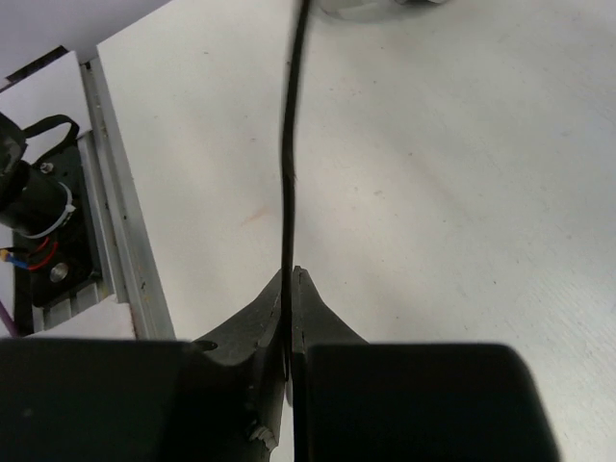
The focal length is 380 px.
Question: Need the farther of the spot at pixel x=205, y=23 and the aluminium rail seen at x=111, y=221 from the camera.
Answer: spot at pixel x=205, y=23

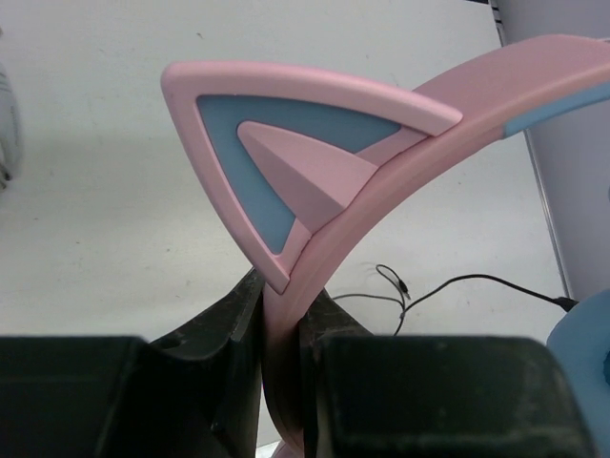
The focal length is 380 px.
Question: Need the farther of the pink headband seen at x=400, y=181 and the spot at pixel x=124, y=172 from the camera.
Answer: spot at pixel x=124, y=172

